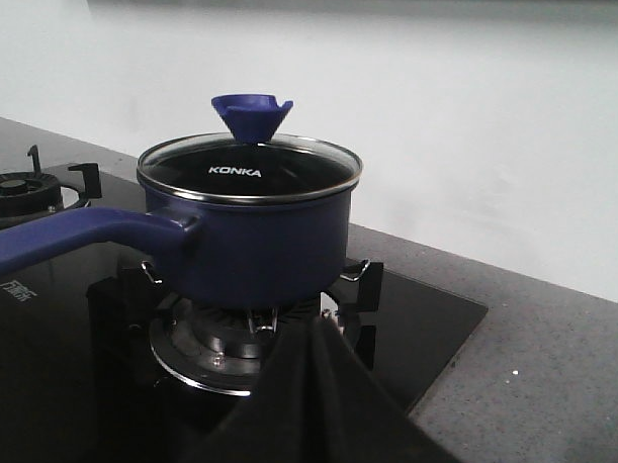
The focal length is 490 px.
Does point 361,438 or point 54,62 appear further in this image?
point 54,62

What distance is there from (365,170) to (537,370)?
0.320 meters

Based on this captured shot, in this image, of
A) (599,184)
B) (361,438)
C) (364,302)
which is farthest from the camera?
(599,184)

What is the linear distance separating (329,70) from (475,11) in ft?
0.609

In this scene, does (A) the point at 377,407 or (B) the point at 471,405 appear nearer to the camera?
(A) the point at 377,407

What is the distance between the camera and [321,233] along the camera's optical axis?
344 millimetres

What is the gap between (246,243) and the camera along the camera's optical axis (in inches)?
12.69

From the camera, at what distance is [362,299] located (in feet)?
1.444

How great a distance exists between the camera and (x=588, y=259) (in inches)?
20.82

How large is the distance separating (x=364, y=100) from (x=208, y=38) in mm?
264

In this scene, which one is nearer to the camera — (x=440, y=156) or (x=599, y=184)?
(x=599, y=184)

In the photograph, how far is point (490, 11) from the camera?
49.8 centimetres

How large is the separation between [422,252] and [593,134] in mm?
218

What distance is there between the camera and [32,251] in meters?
0.224

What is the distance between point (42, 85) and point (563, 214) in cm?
95.6

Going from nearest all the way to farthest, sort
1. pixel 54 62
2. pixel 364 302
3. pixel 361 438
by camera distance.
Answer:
pixel 361 438, pixel 364 302, pixel 54 62

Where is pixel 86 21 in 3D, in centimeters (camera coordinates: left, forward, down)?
(38.0, 84.9, -35.8)

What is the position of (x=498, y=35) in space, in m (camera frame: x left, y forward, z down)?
(-0.191, 0.501, -0.198)

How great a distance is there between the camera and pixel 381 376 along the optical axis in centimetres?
38.7

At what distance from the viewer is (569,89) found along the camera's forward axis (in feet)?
1.581

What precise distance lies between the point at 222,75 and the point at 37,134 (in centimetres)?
50.8

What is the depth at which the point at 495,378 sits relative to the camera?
39.9 cm

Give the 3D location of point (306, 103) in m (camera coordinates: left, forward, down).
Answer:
(0.003, 0.653, -0.169)
